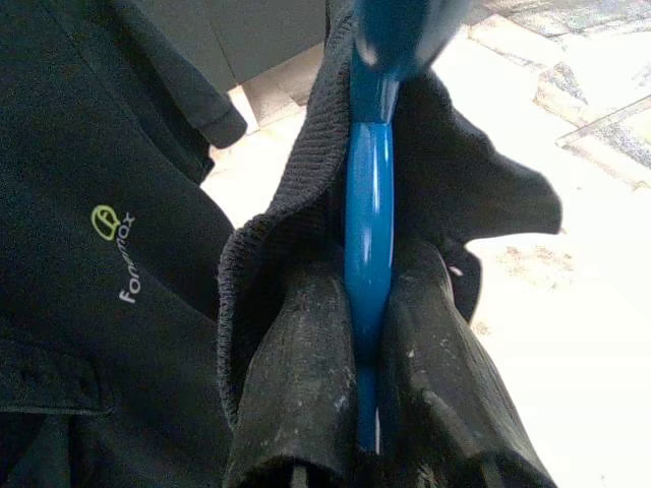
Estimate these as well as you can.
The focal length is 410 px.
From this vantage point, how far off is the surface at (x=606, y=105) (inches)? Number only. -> 37.1
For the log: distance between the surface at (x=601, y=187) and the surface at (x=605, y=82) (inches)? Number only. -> 13.0
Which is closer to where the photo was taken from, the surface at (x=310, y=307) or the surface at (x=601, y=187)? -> surface at (x=310, y=307)
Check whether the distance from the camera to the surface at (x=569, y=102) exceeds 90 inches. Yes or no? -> No
